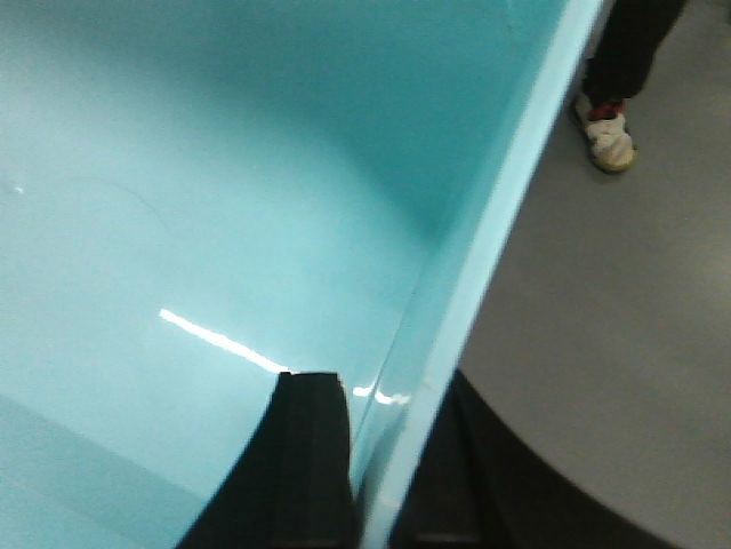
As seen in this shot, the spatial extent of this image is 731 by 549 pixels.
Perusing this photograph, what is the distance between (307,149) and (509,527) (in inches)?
5.98

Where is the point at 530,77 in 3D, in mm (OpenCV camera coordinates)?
(32, -34, 108)

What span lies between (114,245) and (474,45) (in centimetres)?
14.7

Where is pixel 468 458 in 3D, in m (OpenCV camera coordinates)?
(0.015, 0.029, 0.082)

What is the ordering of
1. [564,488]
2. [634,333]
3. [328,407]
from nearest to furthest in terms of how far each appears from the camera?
[564,488] < [328,407] < [634,333]

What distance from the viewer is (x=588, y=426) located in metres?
1.290

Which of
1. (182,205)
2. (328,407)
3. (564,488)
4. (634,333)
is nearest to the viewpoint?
(564,488)

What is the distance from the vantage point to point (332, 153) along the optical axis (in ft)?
0.653

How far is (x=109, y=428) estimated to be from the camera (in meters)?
0.200

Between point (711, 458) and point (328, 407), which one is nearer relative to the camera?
point (328, 407)

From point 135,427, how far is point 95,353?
1.16 inches

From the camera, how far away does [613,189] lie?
1.287 meters

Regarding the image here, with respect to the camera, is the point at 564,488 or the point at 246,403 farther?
the point at 246,403

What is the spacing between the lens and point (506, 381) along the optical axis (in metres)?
1.432

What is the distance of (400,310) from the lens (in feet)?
0.669

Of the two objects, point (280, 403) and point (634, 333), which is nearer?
point (280, 403)

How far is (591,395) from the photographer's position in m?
1.174

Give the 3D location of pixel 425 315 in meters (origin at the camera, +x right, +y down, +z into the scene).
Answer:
(0.015, 0.014, 0.137)

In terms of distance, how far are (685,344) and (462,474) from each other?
109.3 cm

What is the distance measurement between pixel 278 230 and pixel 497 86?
0.331 ft

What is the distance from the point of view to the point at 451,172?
220 mm

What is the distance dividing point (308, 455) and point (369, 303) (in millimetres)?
121

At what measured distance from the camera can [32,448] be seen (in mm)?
197
